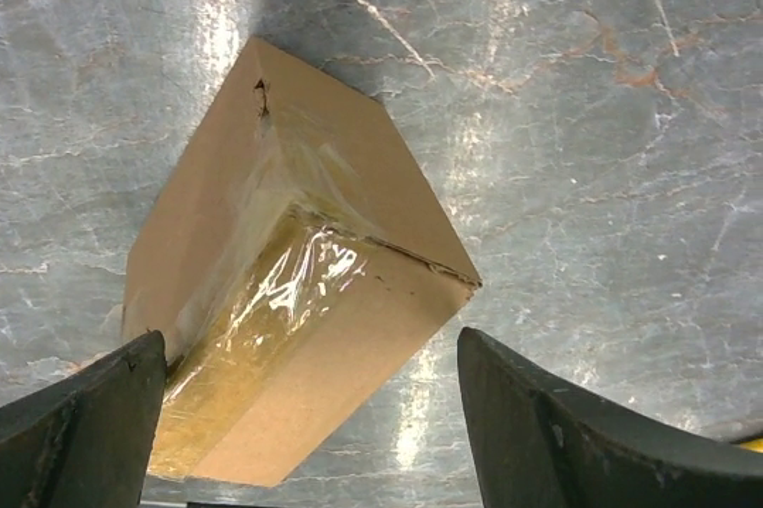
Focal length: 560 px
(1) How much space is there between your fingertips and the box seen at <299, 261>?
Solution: 1.3 inches.
